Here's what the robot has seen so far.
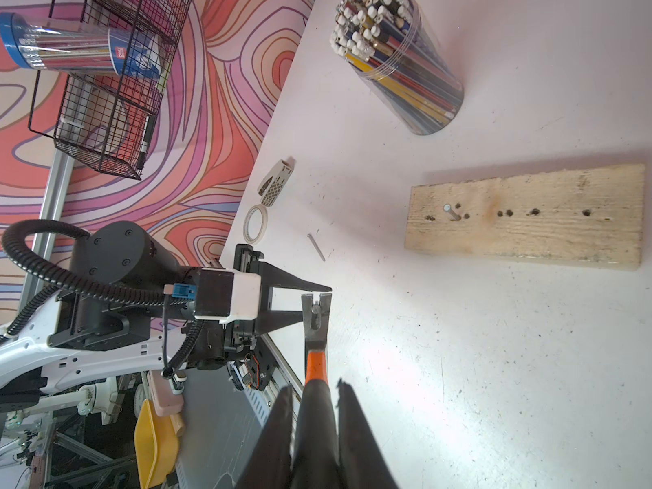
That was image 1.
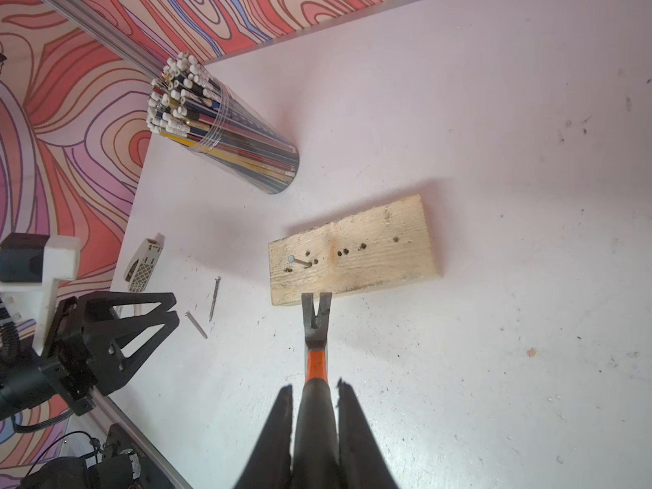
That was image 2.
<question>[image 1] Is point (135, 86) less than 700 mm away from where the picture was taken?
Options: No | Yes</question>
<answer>Yes</answer>
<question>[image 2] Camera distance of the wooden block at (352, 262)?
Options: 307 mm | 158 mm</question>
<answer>307 mm</answer>
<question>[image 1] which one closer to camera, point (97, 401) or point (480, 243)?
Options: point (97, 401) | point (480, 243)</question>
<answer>point (480, 243)</answer>
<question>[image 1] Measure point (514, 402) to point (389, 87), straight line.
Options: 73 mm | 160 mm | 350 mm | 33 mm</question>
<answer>350 mm</answer>
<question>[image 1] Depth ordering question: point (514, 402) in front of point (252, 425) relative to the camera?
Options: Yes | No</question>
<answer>Yes</answer>
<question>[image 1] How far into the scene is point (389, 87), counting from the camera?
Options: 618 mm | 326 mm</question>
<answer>326 mm</answer>
